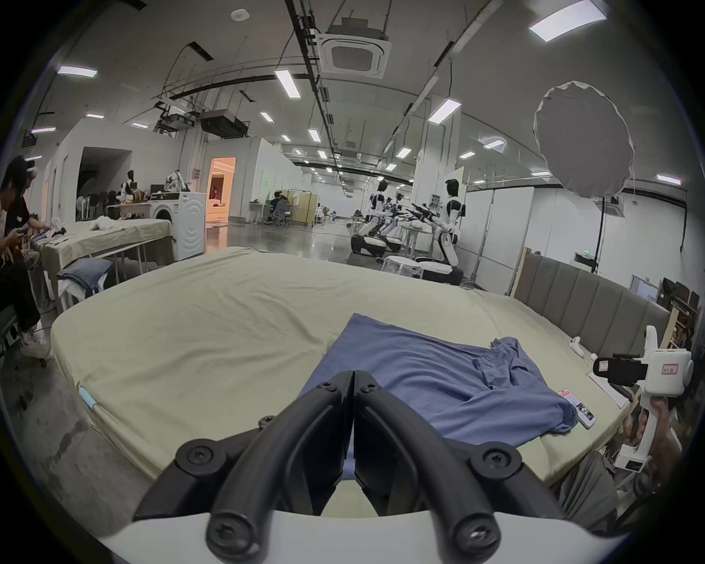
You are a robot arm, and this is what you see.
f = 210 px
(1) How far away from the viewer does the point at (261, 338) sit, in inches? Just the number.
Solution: 16.2
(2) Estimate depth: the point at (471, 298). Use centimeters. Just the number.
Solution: 102.5
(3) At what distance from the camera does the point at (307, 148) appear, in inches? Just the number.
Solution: 299.9
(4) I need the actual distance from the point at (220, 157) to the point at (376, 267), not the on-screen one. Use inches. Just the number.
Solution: 279.5
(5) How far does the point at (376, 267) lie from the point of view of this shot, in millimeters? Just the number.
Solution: 3453
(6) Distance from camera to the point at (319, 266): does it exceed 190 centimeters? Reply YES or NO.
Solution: NO.
